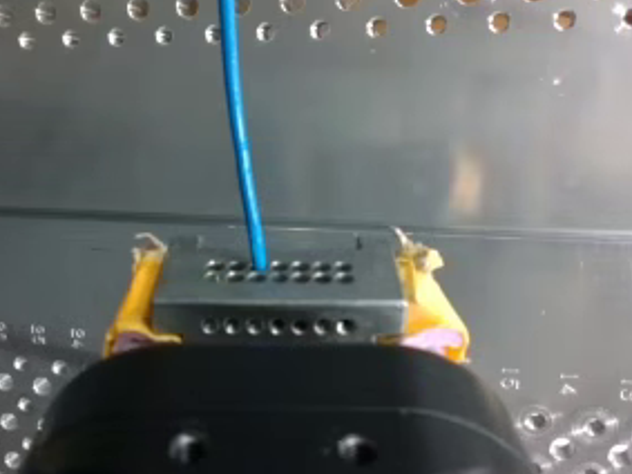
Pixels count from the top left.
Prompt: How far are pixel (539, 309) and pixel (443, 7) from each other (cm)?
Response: 10.9 cm

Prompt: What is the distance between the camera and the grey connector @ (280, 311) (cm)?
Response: 10.9 cm

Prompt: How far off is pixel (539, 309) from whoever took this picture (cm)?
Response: 24.0 cm

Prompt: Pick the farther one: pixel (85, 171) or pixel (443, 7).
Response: Pixel (85, 171)

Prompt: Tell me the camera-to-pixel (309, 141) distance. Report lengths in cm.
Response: 25.0 cm

